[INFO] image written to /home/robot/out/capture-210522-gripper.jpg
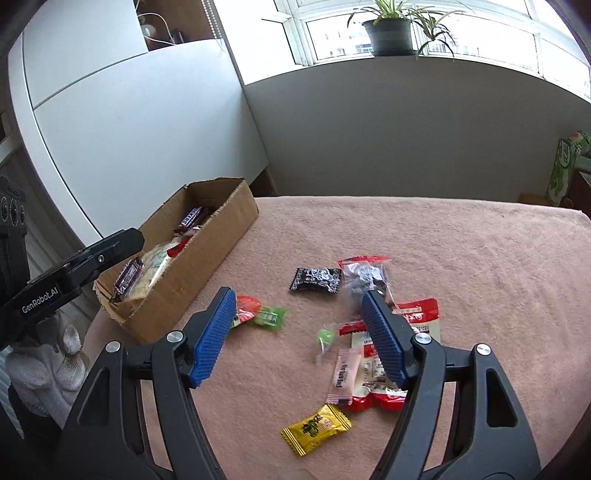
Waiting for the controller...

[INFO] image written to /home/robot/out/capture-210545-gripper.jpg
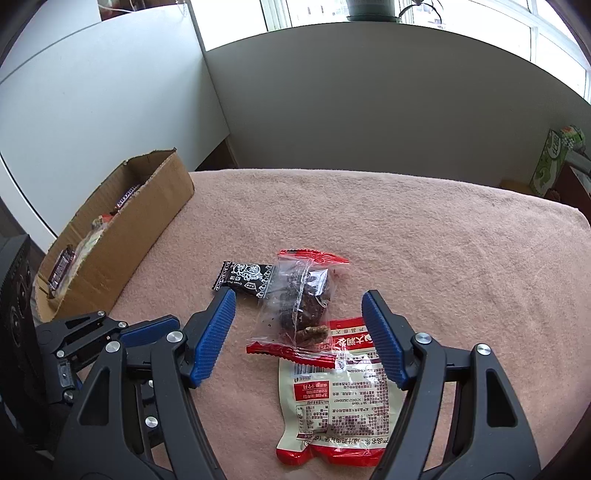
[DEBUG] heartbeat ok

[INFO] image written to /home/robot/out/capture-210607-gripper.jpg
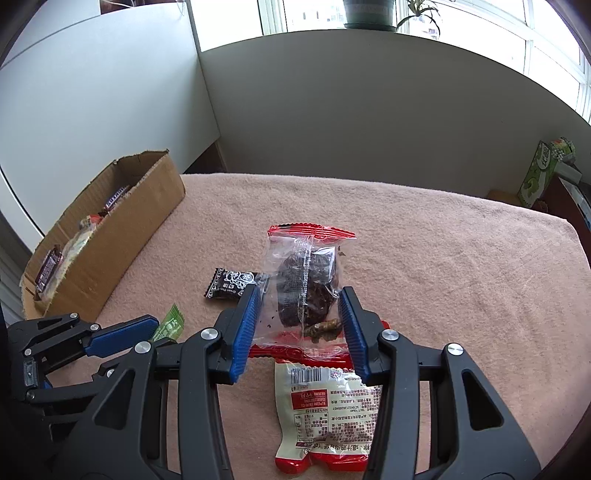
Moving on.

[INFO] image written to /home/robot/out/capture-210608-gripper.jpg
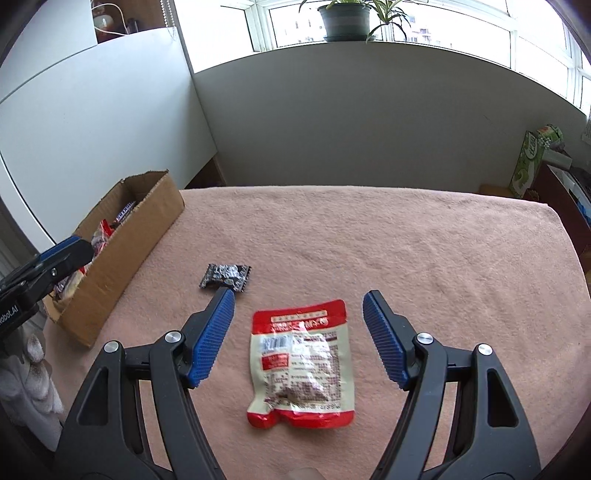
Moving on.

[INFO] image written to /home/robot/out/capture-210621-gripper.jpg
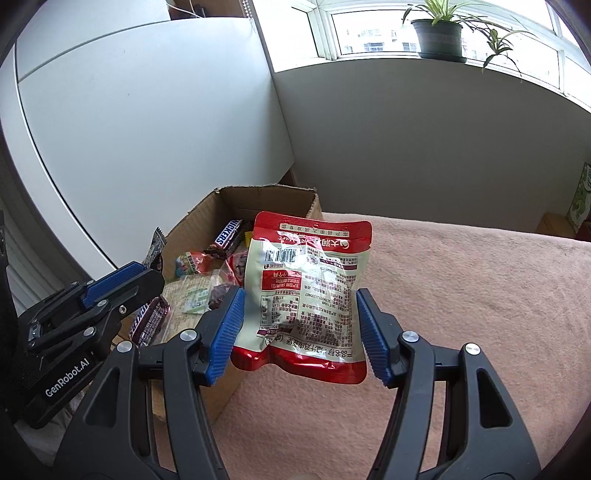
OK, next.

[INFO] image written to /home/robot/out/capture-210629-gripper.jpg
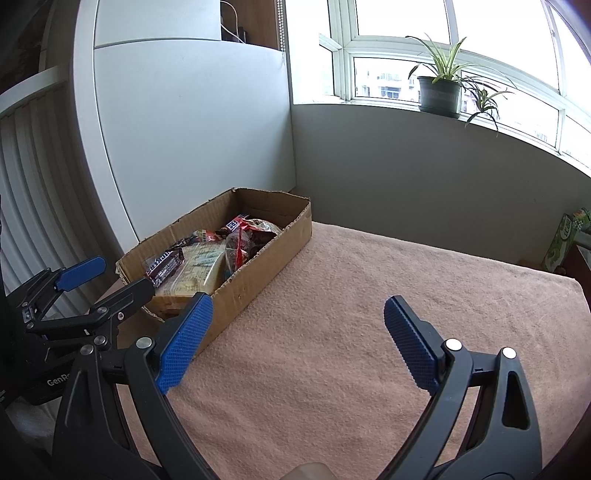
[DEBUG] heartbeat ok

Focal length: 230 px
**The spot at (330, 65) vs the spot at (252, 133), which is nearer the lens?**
The spot at (252, 133)

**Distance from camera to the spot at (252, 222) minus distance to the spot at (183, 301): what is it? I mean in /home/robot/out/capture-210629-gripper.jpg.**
9 centimeters

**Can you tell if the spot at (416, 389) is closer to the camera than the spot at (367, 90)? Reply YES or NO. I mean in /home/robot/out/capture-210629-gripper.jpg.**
YES

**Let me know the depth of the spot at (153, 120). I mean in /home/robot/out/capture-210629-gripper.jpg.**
30 centimeters

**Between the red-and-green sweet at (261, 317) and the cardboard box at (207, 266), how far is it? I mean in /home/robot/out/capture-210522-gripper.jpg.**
10 centimeters

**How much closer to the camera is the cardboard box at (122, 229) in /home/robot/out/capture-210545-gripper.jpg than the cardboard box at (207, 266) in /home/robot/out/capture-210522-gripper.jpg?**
9 centimeters

